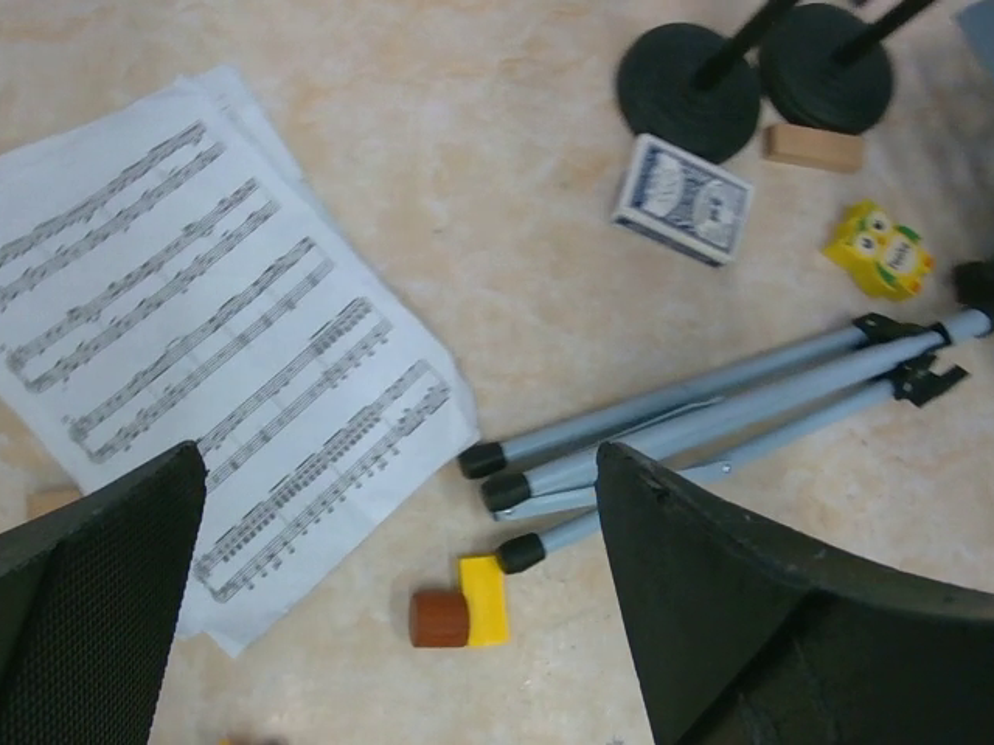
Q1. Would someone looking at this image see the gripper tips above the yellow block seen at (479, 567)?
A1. yes

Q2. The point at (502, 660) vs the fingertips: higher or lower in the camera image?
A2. lower

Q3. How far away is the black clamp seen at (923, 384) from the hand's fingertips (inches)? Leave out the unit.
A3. 17.7

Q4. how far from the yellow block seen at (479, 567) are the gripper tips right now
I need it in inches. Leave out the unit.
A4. 10.4

